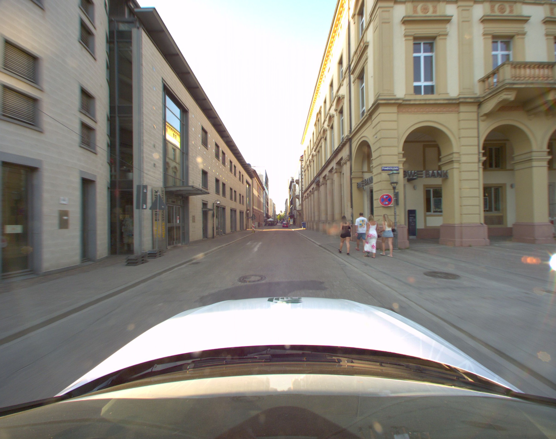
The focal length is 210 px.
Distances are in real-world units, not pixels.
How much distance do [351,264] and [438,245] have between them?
5980 mm

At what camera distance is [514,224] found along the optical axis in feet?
35.9

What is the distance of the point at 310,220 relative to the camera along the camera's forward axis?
113ft

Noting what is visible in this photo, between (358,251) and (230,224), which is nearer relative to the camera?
(358,251)

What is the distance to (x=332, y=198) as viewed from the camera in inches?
815

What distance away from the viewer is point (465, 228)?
9.98m

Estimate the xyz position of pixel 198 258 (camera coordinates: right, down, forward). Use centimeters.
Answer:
(-388, 182, 962)

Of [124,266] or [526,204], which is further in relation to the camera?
[526,204]

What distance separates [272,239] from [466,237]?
40.3 ft

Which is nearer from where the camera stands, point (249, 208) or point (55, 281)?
point (55, 281)

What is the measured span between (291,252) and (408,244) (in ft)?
20.0

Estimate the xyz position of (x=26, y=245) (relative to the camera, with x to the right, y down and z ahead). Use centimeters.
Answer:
(-917, 97, 748)

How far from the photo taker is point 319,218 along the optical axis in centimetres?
2805

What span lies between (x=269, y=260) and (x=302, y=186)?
42.5 meters

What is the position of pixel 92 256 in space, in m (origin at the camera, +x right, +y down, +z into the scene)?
(-7.25, 1.45, 7.96)

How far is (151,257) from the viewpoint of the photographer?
8.99 metres

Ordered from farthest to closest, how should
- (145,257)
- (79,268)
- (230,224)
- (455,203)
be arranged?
1. (230,224)
2. (455,203)
3. (145,257)
4. (79,268)

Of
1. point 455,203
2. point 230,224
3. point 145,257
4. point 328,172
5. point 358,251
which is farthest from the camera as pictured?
point 230,224

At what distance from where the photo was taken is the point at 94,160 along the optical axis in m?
7.97

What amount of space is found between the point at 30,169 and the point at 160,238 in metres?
5.23

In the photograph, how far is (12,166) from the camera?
18.7ft

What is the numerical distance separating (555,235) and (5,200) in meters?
23.0

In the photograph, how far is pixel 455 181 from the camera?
10194 mm
